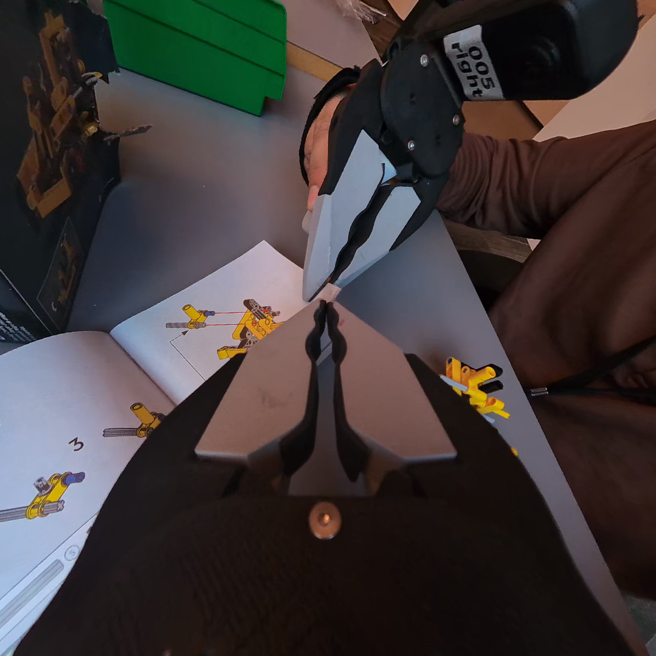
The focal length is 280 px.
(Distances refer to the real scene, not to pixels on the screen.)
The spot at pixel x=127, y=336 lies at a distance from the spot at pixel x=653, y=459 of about 0.42 m.
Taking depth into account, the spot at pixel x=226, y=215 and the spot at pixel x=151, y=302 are 0.10 m apart.
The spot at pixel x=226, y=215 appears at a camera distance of 0.24 m.
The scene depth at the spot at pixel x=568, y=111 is 2.42 m.
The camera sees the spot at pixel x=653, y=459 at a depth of 0.24 m.
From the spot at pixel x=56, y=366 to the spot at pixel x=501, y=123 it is 4.52 m.
